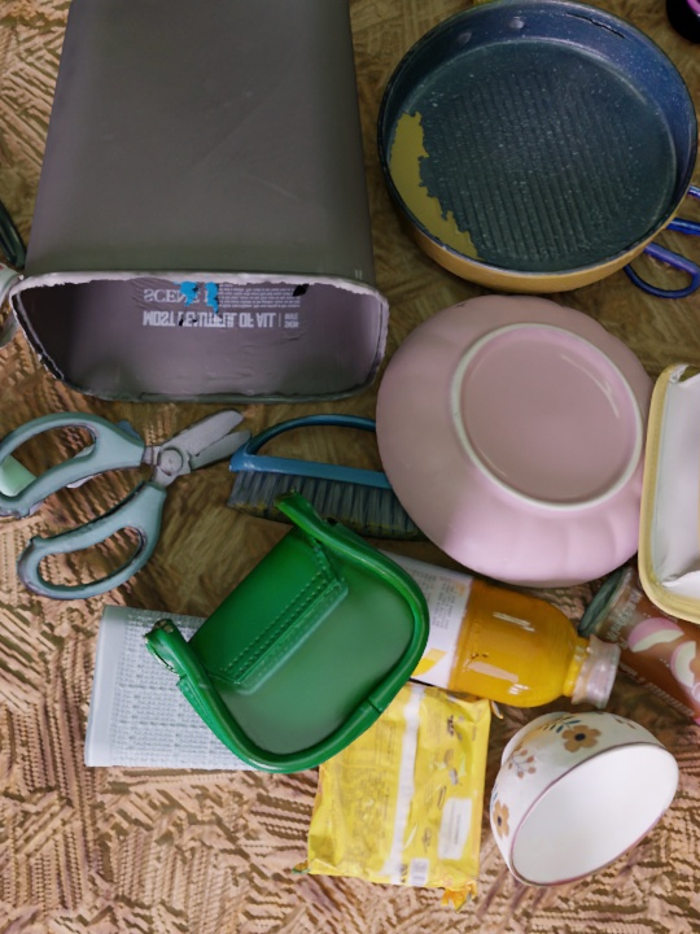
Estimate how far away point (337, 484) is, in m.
0.70
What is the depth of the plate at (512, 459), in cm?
71.4
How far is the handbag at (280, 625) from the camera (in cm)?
63.1
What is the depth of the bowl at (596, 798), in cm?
69.6
